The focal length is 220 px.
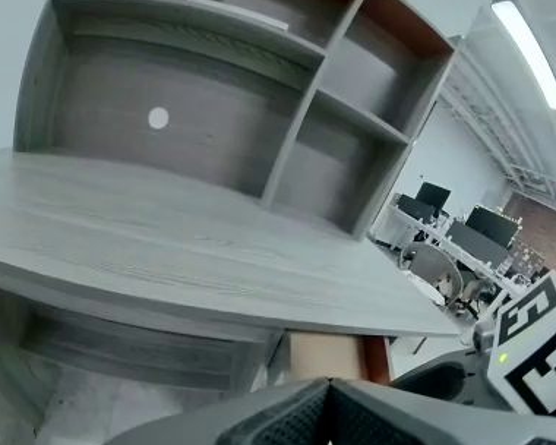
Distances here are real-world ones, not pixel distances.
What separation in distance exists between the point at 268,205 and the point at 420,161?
360.7 centimetres

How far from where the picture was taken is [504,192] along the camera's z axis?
130.45 inches

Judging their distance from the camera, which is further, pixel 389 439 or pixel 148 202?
pixel 148 202

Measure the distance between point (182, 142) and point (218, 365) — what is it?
0.563 meters

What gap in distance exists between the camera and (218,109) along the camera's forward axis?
512 mm

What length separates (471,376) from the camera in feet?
0.333

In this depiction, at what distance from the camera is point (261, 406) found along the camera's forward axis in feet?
0.209

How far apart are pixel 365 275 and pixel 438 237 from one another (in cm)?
254.0

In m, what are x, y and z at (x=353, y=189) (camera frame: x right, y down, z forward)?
(0.205, -0.097, 0.600)

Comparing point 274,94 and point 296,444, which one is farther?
point 274,94

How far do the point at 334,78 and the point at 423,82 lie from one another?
0.222 m

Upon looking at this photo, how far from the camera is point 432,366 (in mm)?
152

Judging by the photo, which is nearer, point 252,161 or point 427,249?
point 252,161

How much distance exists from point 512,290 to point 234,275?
226.1cm

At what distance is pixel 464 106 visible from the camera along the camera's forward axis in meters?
2.531

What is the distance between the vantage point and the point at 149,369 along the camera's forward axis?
46.3 cm

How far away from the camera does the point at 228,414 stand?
56 millimetres

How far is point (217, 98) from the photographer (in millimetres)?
504

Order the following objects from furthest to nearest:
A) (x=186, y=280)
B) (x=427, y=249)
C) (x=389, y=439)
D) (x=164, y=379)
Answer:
(x=427, y=249) > (x=164, y=379) > (x=186, y=280) > (x=389, y=439)

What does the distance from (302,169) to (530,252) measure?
2.381m

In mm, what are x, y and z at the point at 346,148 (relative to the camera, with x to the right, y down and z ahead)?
(170, -198, 564)

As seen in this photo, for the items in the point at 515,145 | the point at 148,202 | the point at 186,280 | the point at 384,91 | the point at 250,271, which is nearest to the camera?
the point at 186,280

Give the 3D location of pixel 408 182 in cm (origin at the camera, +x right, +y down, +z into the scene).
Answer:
(205.9, -73.4, 322.3)
